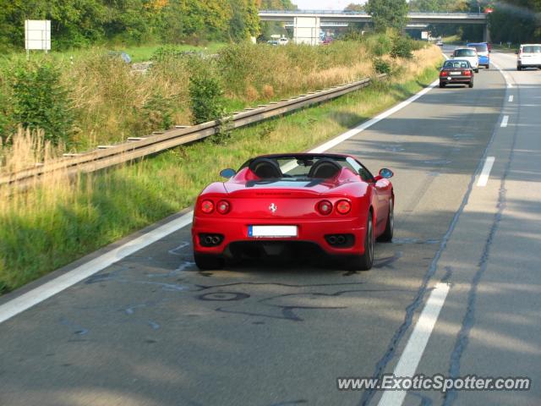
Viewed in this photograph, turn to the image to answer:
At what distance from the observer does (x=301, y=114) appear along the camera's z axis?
2633 cm

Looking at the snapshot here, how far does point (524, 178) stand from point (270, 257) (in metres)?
8.04

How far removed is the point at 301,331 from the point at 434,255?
3170 millimetres

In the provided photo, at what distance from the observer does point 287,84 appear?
33188 millimetres

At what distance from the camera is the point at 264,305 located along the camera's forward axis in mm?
7234

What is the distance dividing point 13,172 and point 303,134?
1103 cm

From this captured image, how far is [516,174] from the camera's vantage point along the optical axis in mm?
15695

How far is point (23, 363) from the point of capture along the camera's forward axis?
18.7 ft

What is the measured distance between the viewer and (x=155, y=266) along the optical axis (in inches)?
346

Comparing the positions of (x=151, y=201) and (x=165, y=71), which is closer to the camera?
(x=151, y=201)

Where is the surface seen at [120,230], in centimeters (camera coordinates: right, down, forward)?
(-163, 30, 1045)

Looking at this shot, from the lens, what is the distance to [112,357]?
5.82m

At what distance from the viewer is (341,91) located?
1234 inches

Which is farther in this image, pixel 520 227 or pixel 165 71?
pixel 165 71

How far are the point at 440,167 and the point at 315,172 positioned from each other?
8199 millimetres

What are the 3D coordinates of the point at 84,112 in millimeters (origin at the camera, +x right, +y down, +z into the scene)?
(-3479, -1704, 18094)

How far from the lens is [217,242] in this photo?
834cm

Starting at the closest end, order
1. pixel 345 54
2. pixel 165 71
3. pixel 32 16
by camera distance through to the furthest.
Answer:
pixel 165 71 < pixel 345 54 < pixel 32 16

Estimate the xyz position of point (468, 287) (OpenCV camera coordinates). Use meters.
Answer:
(1.61, 0.68, 7.84)

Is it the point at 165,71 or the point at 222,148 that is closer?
the point at 222,148

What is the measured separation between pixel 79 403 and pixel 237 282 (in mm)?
3253

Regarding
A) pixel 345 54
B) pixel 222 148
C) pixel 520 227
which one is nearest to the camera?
pixel 520 227

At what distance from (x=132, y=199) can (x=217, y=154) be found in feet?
18.0
